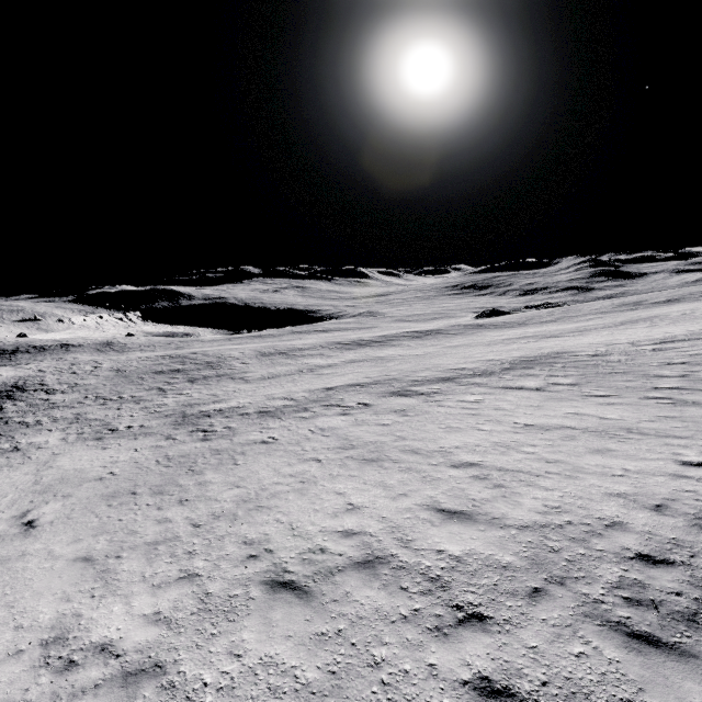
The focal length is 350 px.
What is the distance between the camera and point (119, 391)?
115ft

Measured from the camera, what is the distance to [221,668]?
17.6 ft

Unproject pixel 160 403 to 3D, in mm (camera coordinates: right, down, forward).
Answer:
(-16088, 4404, 29672)

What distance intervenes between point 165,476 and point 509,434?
13.3m

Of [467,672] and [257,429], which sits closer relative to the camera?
[467,672]

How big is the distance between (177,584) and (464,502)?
684 cm

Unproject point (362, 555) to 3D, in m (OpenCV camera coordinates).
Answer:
(0.25, 4.36, 7.48)

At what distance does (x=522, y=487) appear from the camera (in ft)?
30.5

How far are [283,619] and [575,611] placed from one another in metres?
4.81

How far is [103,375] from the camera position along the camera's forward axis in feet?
137

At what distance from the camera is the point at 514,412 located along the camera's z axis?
594 inches

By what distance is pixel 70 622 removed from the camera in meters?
6.79

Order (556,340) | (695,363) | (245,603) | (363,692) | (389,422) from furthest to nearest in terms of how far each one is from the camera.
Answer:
(556,340) > (695,363) > (389,422) > (245,603) > (363,692)

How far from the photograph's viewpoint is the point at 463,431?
13.8 m

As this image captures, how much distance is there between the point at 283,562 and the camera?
767cm

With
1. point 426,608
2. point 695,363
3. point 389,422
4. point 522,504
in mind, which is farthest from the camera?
point 695,363

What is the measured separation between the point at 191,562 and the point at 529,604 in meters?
7.08

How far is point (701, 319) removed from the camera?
30.9 meters

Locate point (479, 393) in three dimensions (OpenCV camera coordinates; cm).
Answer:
(690, 226, 1880)

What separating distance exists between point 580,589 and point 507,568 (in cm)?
116

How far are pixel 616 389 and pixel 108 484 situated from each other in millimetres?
22454

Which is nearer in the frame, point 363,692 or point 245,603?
point 363,692

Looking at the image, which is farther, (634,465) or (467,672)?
(634,465)
